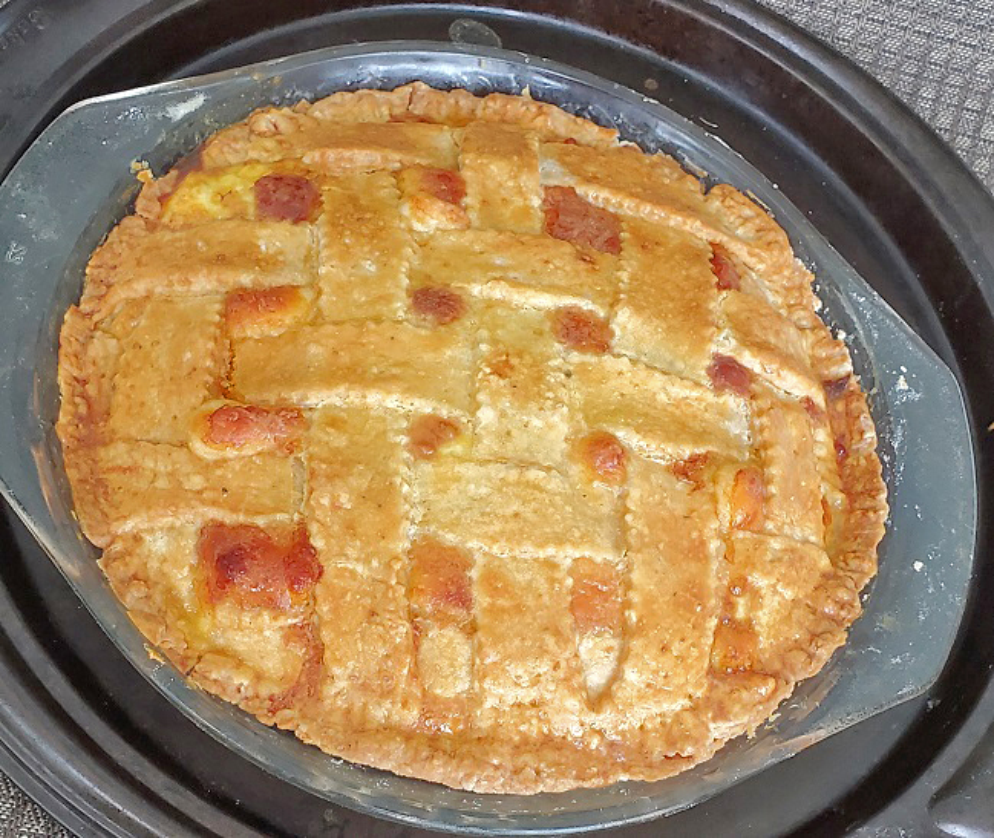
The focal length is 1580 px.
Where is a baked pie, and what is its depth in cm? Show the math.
Position in the image: (469, 438)
Edge pixels: (71, 310), (867, 579)
Size in the image = √((867 − 71)² + (579 − 310)²) = 840 px
Physical size ≈ 24.5 cm
Depth = focal length × physical size / size in the image = 1580 × 24.5 / 840 = 46.1 cm
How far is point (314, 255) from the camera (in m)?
0.478
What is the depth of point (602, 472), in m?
0.456
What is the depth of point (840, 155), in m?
0.560
